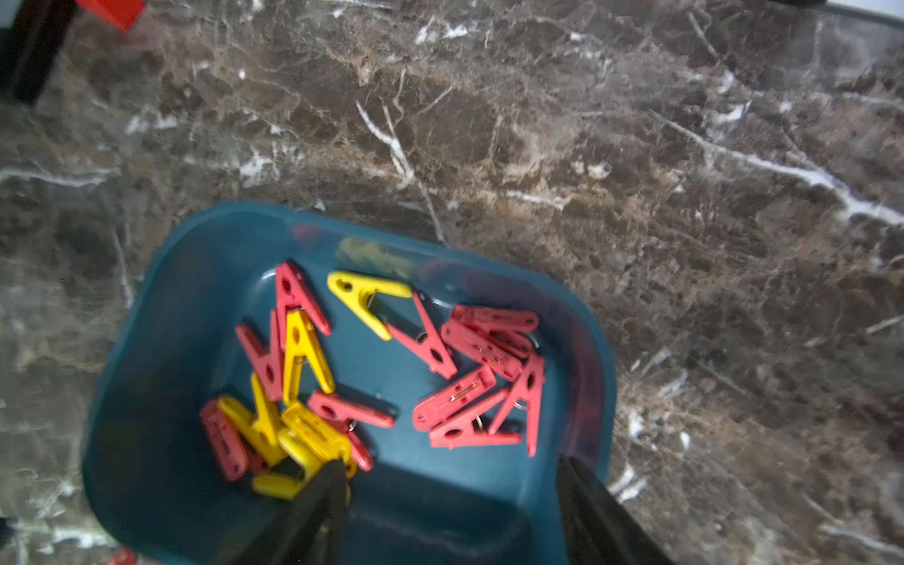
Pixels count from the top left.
how far sideways is the red clothespin at (440, 405) from the tool tip
Use centimetres. Format: JSON Positive means right.
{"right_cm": -0.5}

Under 8 cm from my fingertips to the yellow clothespin at (353, 287)? Format: JSON
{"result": false}

How far should I advance the hand so its fingertips are level with the red clothespin at (440, 405)? Use centimetres. Format: JSON
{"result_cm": 8.7}

